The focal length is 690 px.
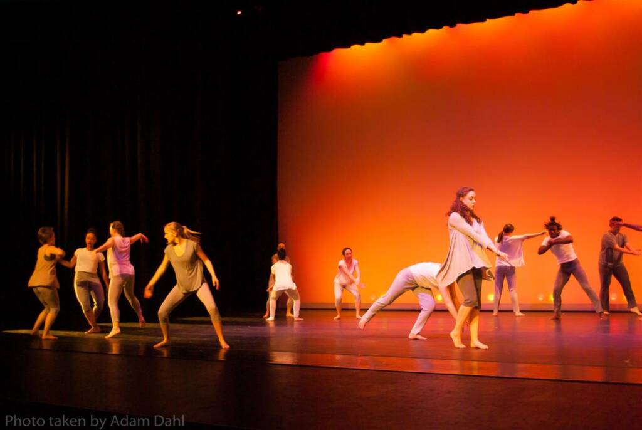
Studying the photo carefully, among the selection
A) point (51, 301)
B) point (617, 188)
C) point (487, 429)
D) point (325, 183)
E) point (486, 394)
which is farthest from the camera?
point (325, 183)

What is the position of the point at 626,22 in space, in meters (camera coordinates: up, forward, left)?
(3.59, 12.81, -5.70)

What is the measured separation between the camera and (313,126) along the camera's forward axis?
16.0 m

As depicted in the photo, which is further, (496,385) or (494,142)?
(494,142)

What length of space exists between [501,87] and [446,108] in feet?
3.90

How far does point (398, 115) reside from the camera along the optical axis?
1488 centimetres

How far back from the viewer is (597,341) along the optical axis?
7.81 metres

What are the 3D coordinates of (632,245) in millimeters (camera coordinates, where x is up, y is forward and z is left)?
(-568, 12805, -5830)

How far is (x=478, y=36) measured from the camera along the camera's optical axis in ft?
46.0

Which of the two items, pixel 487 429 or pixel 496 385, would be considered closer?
pixel 487 429

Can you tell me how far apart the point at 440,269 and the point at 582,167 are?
6.90 metres

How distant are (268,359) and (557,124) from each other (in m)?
9.02

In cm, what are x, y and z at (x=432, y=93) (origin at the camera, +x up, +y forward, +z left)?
(259, 1452, -237)

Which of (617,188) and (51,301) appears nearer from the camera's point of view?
(51,301)

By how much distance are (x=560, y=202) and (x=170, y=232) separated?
8.37 m

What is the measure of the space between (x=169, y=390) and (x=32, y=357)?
3142 millimetres

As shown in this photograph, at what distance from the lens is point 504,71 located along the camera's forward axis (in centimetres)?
1384

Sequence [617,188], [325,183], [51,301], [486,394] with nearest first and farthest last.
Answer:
[486,394], [51,301], [617,188], [325,183]

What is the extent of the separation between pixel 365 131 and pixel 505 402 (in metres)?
11.4

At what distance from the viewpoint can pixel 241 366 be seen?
632 centimetres

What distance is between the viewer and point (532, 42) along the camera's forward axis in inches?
535

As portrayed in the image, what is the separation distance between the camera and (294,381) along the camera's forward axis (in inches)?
212

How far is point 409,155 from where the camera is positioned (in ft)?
48.4
